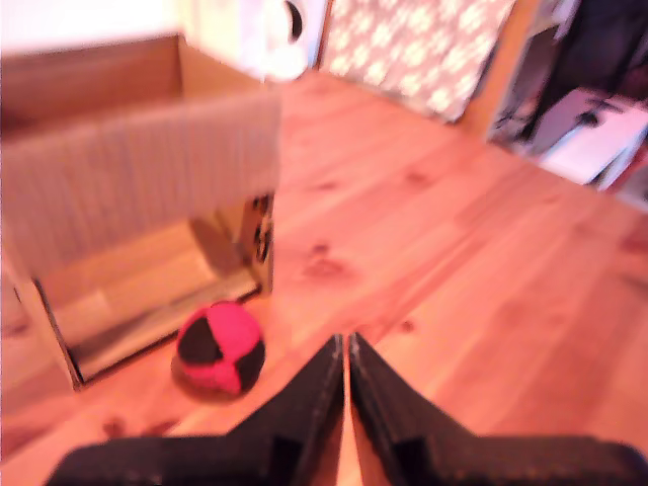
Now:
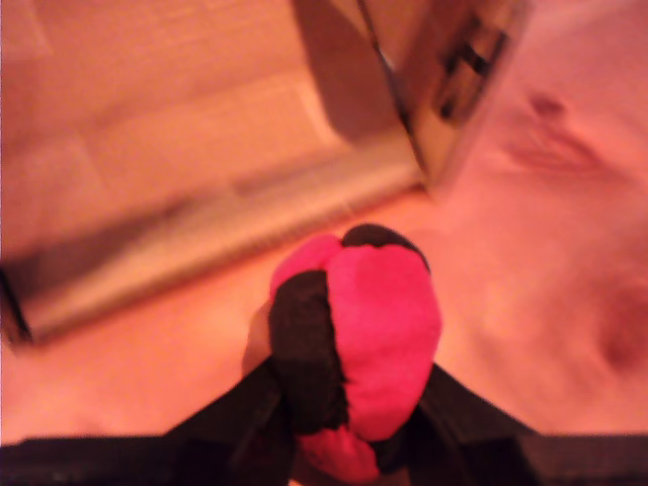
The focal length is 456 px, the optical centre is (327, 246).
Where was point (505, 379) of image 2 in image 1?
hidden
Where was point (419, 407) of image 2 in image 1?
on the gripper
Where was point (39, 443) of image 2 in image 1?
on the gripper
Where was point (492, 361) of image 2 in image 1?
hidden
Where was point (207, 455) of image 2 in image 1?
on the gripper
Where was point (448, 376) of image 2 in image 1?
on the gripper
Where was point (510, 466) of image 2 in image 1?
on the gripper
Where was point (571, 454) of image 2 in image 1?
on the gripper
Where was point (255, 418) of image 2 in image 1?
on the gripper
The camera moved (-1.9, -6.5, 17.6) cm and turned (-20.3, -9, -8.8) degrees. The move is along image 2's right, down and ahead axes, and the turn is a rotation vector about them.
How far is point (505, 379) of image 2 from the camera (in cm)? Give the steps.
In image 1: hidden, so can't triangulate
Estimated depth ≈ 14.6 cm
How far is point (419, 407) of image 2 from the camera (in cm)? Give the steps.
In image 1: it moves with the camera, so can't triangulate
Estimated depth ≈ 9.0 cm
